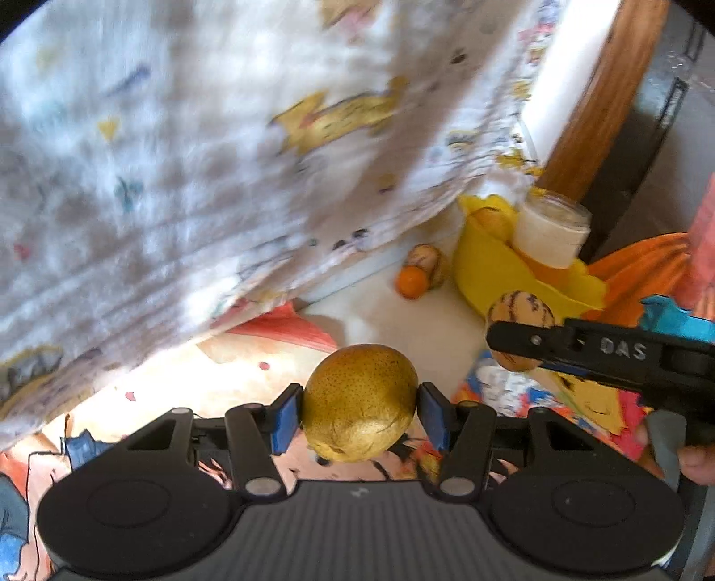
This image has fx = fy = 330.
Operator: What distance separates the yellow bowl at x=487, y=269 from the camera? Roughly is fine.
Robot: 32 centimeters.
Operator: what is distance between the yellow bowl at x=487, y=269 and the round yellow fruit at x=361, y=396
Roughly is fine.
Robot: 24 centimeters.
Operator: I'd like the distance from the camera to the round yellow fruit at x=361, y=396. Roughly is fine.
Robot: 12 centimeters.
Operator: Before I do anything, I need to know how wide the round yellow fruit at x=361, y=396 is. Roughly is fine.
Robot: 5 centimeters.
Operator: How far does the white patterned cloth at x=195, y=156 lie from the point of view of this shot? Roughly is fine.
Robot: 7 centimeters.
